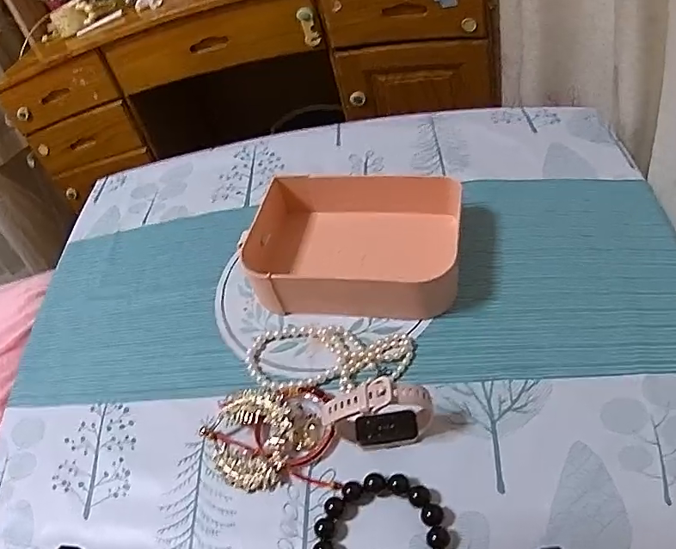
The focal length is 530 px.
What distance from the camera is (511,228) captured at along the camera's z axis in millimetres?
464

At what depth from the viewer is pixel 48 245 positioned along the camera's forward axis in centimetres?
139.4

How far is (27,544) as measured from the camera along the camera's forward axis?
0.336m

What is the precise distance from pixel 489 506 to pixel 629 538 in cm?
9.8

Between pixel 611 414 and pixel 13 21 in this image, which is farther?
pixel 13 21

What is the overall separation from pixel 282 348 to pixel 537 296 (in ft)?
0.697

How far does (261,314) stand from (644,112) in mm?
501

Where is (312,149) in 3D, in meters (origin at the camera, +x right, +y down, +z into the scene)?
(-0.028, -0.148, 0.606)

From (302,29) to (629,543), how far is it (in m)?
1.063

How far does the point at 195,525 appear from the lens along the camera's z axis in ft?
1.077

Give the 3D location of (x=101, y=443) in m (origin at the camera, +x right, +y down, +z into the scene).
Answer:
(-0.198, 0.134, 0.390)

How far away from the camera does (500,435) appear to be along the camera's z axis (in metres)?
0.334

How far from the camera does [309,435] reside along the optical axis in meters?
0.359

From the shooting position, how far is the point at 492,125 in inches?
22.92

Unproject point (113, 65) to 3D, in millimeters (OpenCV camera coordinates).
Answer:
(-499, -513, 1085)

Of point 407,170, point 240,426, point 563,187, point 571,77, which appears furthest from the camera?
point 571,77

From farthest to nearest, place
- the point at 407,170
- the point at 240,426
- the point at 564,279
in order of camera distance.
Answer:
the point at 407,170 > the point at 564,279 > the point at 240,426

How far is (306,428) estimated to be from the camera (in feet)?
1.192

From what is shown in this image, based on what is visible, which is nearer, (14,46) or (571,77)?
(571,77)

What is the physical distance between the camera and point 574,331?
0.379 metres

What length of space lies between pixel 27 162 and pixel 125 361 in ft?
3.908

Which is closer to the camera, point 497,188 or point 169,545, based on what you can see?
point 169,545

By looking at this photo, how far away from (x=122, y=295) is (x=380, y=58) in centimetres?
81.7
